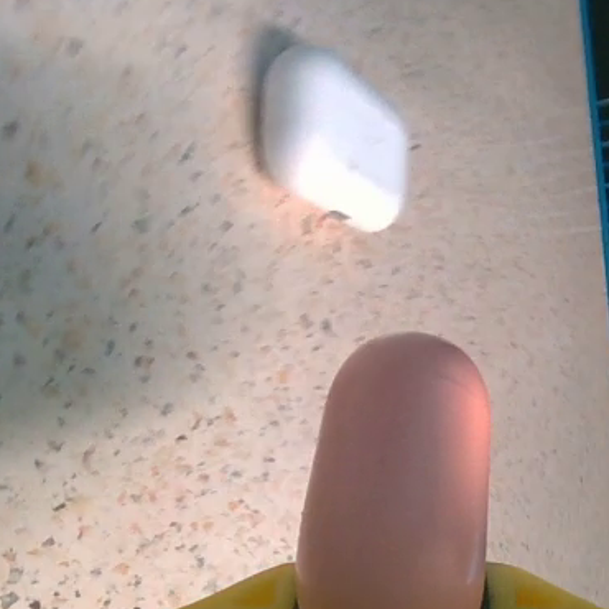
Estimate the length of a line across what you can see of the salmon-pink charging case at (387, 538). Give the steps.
True span ~ 2.0 cm
Opposite edges: (299, 531), (486, 547)
Span in the image = sqrt((486 - 299)**2 + (547 - 531)**2) = 188 px
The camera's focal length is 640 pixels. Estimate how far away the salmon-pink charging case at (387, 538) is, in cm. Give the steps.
Distance from the camera = focal length * true span / span in the image = 640 * 2.0 / 188 = 6.8 cm
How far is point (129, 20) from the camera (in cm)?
14.8
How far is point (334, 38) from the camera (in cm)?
21.9
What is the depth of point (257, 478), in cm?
17.5
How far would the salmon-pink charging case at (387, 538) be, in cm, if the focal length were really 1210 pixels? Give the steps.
Distance from the camera = focal length * true span / span in the image = 1210 * 2.0 / 188 = 12.9 cm
